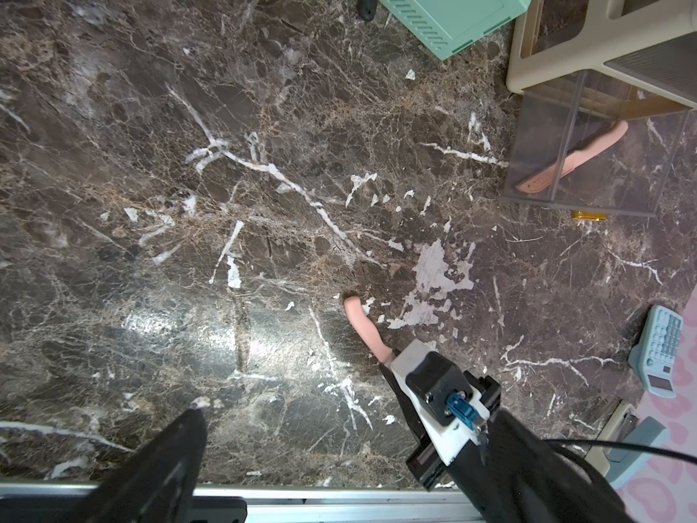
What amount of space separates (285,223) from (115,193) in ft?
0.408

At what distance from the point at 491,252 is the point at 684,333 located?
65.4 centimetres

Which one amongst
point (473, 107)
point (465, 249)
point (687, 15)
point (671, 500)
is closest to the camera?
point (687, 15)

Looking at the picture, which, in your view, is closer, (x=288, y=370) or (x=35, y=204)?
(x=35, y=204)

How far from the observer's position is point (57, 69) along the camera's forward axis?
0.185 m

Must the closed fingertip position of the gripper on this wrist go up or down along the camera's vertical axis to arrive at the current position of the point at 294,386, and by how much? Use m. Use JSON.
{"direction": "down", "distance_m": 0.069}

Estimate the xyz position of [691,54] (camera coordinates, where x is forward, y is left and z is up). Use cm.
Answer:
(21.7, -25.2, 14.2)

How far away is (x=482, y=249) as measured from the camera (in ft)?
1.159

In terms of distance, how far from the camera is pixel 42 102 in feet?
0.609

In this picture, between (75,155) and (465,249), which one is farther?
(465,249)

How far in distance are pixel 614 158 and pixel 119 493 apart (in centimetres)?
57.5

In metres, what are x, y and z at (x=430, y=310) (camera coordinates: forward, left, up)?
(0.342, -0.095, -0.054)

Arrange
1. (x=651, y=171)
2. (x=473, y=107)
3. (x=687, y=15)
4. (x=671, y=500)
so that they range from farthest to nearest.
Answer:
(x=671, y=500)
(x=651, y=171)
(x=473, y=107)
(x=687, y=15)

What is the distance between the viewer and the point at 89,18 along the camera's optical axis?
7.32 inches

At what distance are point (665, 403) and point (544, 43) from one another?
0.789m

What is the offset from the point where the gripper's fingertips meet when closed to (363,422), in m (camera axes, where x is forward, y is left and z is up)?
(0.244, -0.018, -0.125)

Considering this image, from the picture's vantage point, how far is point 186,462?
84 mm

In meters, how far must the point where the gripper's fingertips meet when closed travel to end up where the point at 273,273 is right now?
0.186

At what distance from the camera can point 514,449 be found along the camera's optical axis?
0.269 ft

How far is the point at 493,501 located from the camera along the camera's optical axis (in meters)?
0.213

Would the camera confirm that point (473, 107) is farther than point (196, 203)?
Yes

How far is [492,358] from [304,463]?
0.270 metres

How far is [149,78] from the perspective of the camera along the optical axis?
0.203 m

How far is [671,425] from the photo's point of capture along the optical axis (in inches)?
24.77

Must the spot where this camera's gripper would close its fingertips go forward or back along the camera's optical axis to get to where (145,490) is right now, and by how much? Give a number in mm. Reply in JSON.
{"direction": "back", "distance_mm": 28}

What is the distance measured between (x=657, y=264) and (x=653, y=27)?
0.480 meters

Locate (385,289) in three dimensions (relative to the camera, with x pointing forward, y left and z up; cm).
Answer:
(31.3, -3.9, -2.8)
